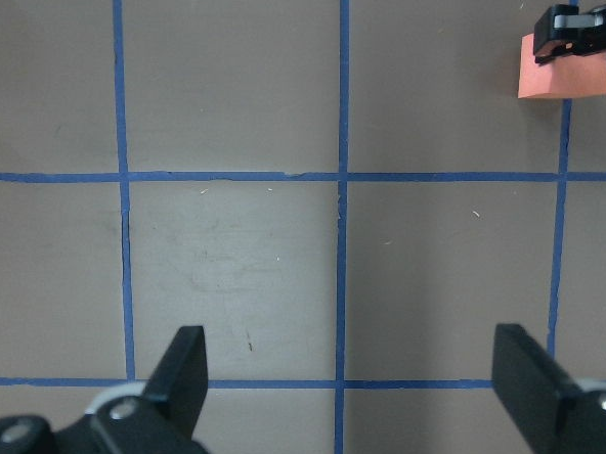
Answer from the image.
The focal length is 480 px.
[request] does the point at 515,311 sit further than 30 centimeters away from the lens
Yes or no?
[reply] yes
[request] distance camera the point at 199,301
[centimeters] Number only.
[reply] 53.7
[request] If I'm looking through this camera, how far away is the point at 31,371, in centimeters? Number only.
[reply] 55.2
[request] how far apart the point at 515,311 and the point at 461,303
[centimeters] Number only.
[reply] 6.2
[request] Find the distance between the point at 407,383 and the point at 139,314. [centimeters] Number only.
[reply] 31.2
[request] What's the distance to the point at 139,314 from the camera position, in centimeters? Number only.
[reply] 54.0
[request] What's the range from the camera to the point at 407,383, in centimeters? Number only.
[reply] 54.5
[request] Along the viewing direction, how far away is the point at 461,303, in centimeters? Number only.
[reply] 53.1
